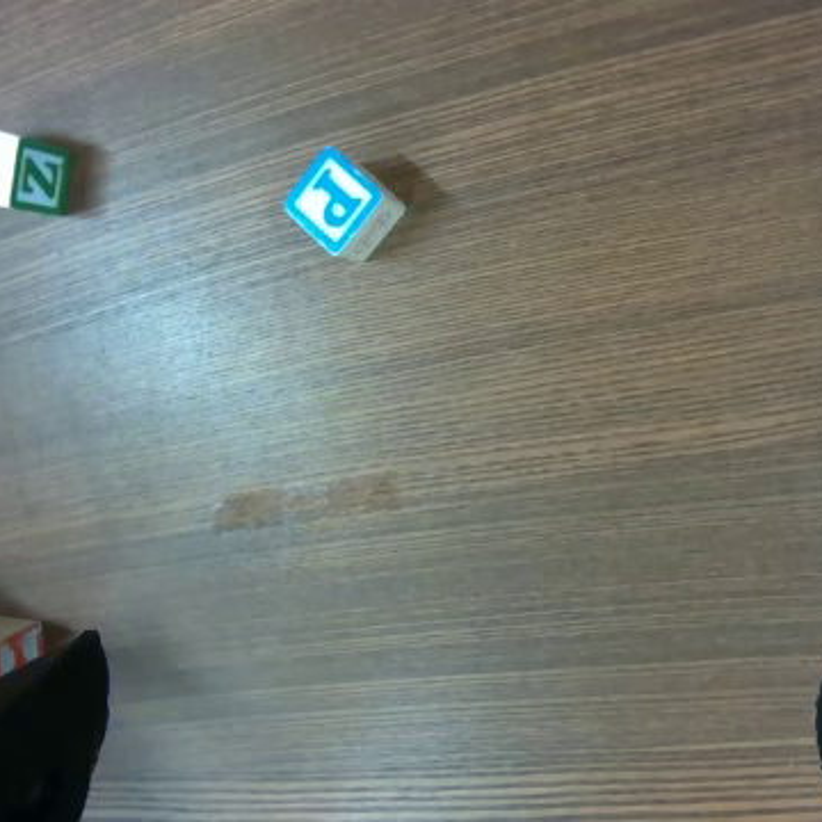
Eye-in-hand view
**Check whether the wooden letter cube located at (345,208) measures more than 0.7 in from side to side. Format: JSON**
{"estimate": true}

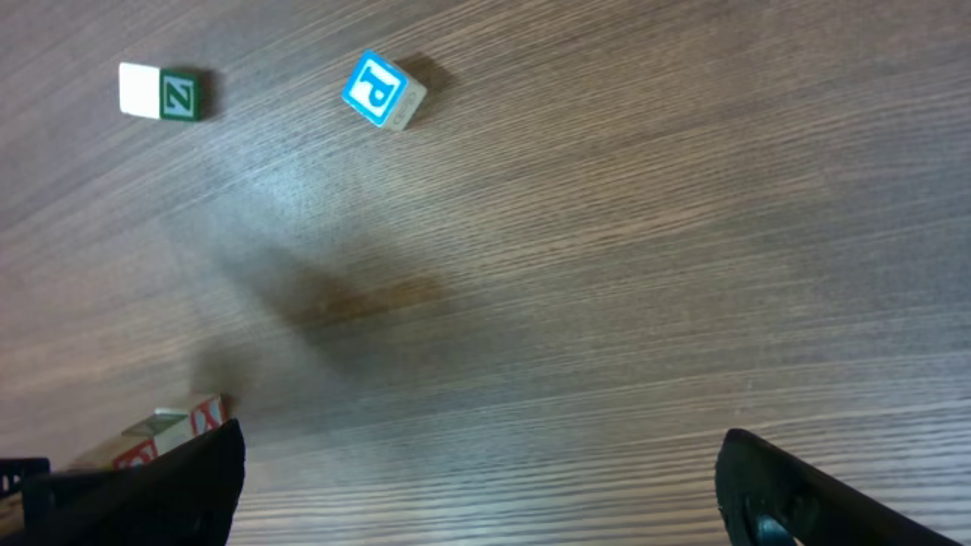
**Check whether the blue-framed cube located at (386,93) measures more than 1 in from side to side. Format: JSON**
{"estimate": true}

